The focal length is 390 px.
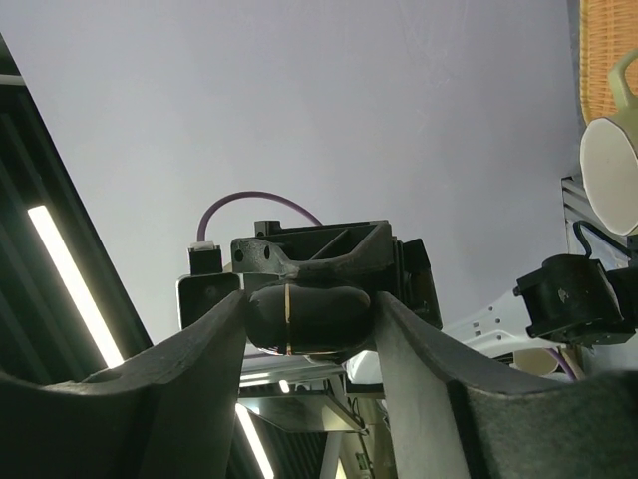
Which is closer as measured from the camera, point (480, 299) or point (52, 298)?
point (480, 299)

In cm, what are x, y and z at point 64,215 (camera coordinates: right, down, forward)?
(-136.5, -13.6, 208.3)

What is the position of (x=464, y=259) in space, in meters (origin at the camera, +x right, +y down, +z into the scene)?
(0.279, 0.038, 0.739)

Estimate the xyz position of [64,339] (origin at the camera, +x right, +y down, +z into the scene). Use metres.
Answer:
(-1.216, 0.478, 1.854)

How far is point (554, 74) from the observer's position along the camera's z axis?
1.987ft

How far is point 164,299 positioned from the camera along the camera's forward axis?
87.6 centimetres

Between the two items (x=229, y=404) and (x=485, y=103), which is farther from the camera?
(x=485, y=103)

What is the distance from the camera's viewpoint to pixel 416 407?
0.260 ft

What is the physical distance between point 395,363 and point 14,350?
81.46 inches

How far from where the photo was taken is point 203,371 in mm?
83

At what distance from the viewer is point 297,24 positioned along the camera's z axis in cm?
64.1

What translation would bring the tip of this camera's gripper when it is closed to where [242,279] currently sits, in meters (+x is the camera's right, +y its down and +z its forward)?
(-0.050, 0.007, 0.123)

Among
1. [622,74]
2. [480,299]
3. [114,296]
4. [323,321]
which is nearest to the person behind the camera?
[323,321]

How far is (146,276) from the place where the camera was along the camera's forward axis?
86.2 centimetres

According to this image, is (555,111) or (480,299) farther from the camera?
(480,299)

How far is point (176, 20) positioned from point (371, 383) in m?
0.667

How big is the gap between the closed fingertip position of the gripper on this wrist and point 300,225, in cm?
61.1

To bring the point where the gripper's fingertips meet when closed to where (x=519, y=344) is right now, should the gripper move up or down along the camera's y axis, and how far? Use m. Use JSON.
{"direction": "down", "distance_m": 0.093}

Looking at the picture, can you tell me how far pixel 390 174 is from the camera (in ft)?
2.308

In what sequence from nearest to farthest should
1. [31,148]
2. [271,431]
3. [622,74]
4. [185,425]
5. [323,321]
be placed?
[185,425] → [323,321] → [622,74] → [31,148] → [271,431]

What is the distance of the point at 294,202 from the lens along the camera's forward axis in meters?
0.749

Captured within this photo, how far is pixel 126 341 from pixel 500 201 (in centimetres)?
218.2

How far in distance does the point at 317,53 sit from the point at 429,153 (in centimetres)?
25.5

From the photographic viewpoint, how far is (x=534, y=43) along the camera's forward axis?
596 mm

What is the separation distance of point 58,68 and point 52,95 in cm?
5.4

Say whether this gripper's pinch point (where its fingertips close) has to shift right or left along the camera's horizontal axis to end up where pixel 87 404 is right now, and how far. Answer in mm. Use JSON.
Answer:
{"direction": "left", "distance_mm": 25}

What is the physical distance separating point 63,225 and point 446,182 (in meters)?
2.093
